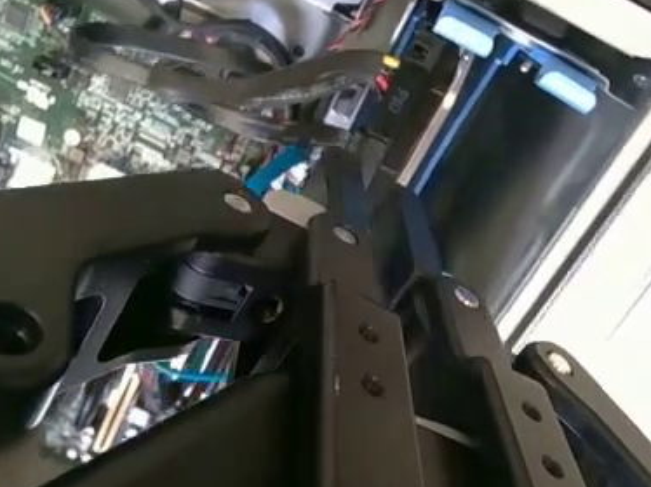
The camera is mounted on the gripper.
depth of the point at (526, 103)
Around 12.5 in.
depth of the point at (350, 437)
Around 2.9 in.
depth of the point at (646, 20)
Around 6.4 in.
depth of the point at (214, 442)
Around 3.0 in.
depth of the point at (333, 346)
Around 3.4 in.
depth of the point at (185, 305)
Around 4.2 in.
